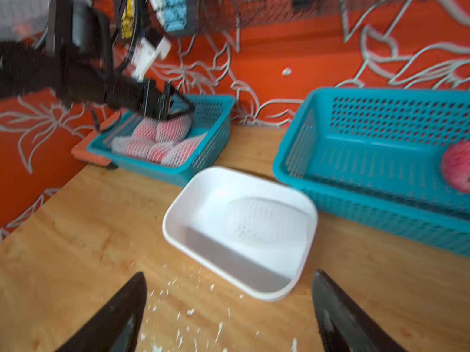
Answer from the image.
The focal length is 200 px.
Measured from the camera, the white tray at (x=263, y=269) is 34cm away.
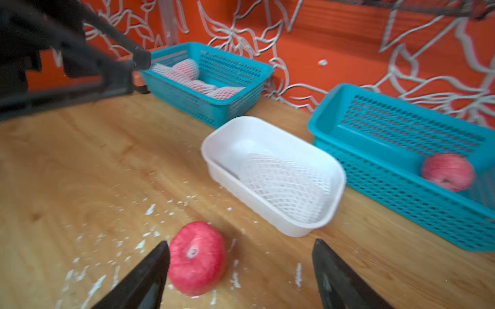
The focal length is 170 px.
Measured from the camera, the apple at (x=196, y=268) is 20cm away.
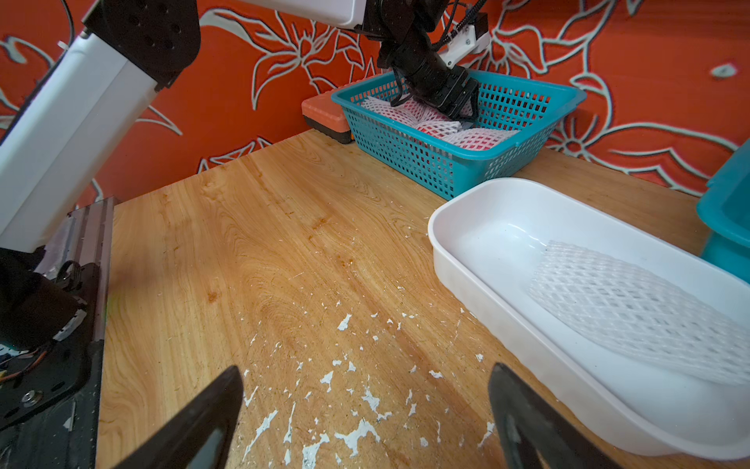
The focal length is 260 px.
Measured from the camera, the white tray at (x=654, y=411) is 21cm away.
